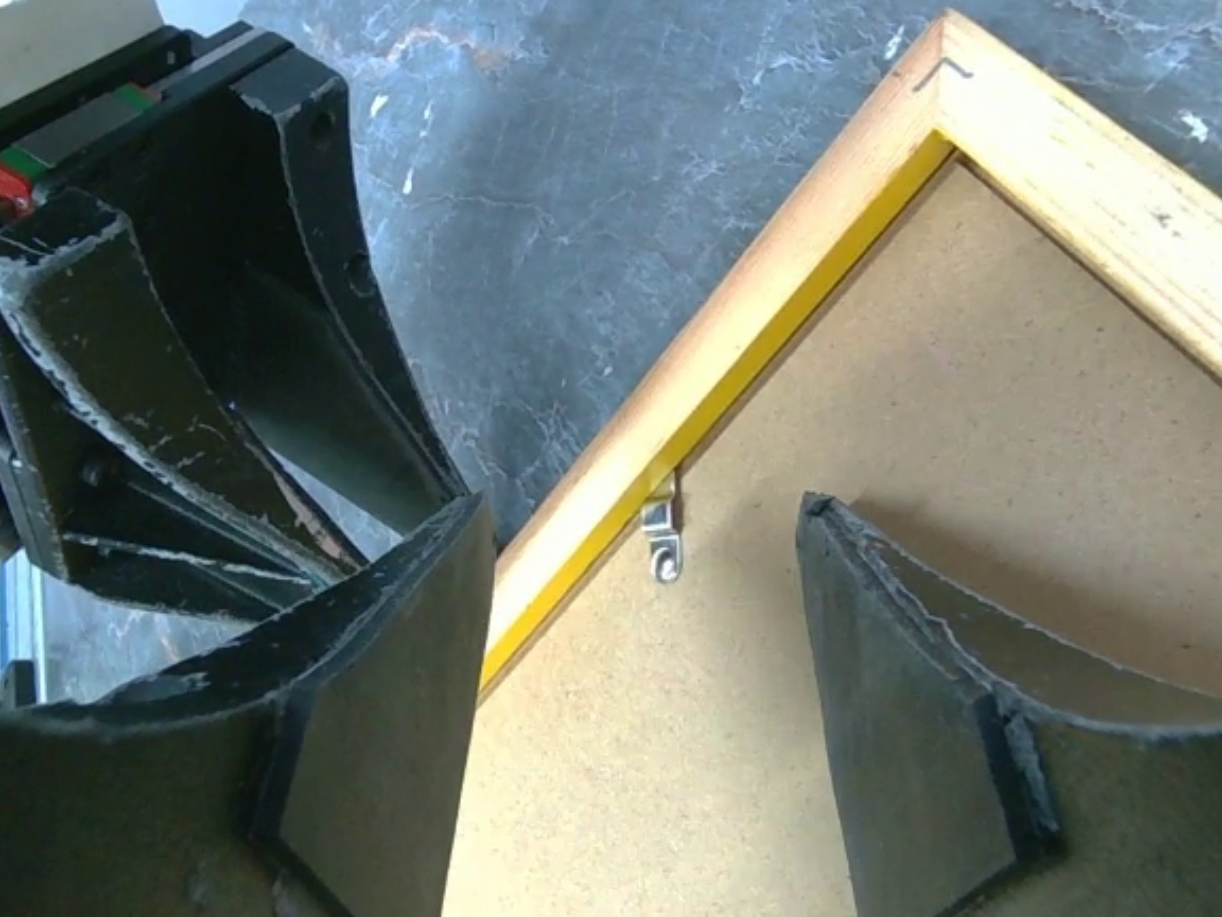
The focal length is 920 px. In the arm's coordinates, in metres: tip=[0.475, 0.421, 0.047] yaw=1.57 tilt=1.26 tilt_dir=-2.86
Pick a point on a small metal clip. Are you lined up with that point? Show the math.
Small metal clip: pixel (665, 535)
Going straight down, the gripper lands at: (742, 531)
Error right in the image ≈ -0.018 m
Error up in the image ≈ 0.001 m
Image right, in the arm's axes = (cos(yaw), sin(yaw)) = (cos(1.57), sin(1.57)) = (0.001, 1.000)
Image up, in the arm's axes = (-sin(yaw), cos(yaw)) = (-1.000, 0.001)
Move = error right × image right + error up × image up = -0.018 × (0.001, 1.000) + 0.001 × (-1.000, 0.001) = (-0.001, -0.018) m
Target = tip + move = (0.475, 0.421) + (-0.001, -0.018) = (0.474, 0.403) m
Distance to move = √((-0.001)² + (-0.018)²) = 0.018 m
Lined up (within 0.02 m)? 0.018 < 0.02, so yes
